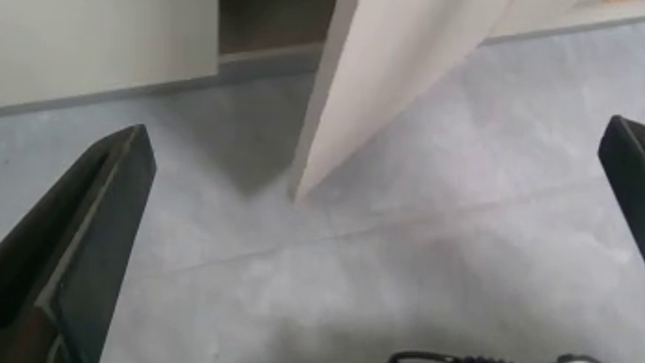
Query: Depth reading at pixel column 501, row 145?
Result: It's 999 mm away.
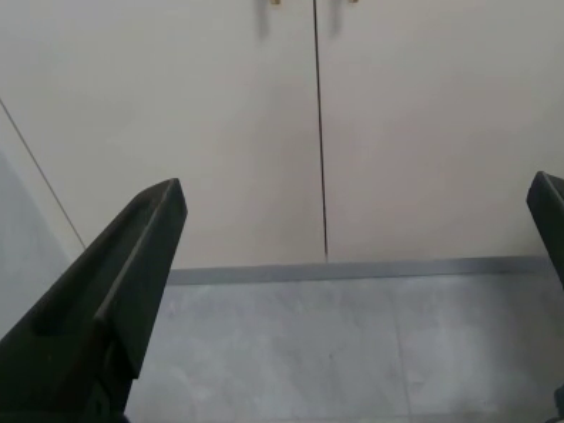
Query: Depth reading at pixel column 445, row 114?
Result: It's 604 mm away.
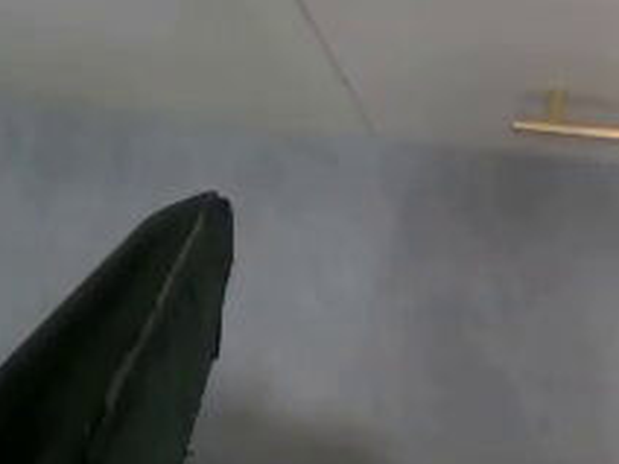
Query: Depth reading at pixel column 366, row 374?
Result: It's 858 mm away.
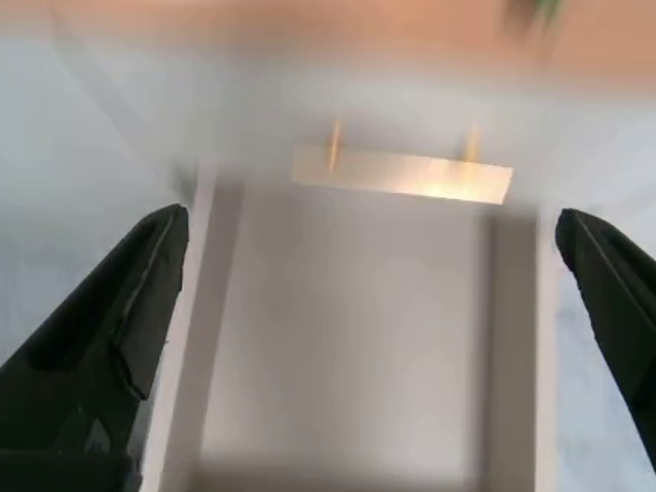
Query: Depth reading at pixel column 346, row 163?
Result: It's 364 mm away.
